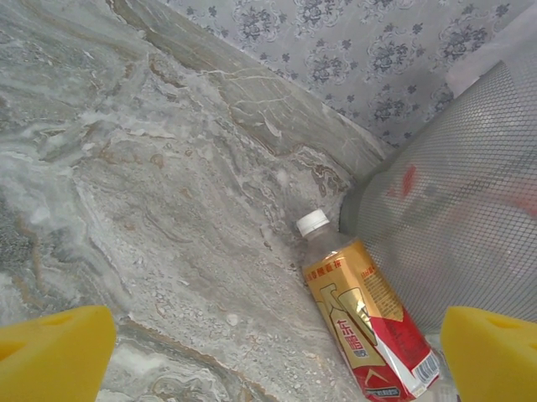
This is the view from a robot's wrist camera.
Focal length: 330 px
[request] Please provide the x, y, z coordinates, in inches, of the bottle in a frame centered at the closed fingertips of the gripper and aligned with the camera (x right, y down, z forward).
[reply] (3.9, 3.9, 7.2)
